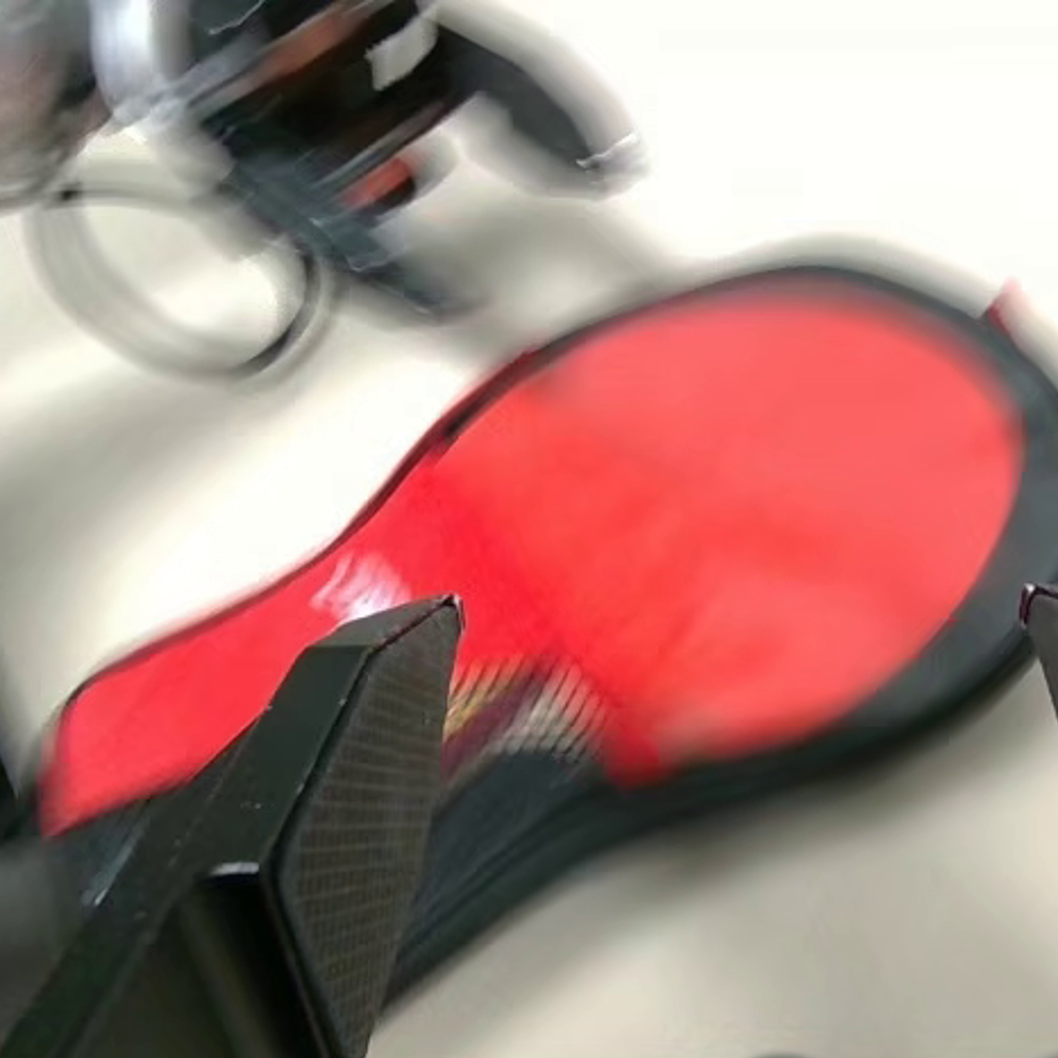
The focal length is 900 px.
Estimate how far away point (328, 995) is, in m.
0.066
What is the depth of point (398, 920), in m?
0.083
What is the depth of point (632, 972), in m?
0.177
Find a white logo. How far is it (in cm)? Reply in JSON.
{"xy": [364, 584], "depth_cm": 22.4}
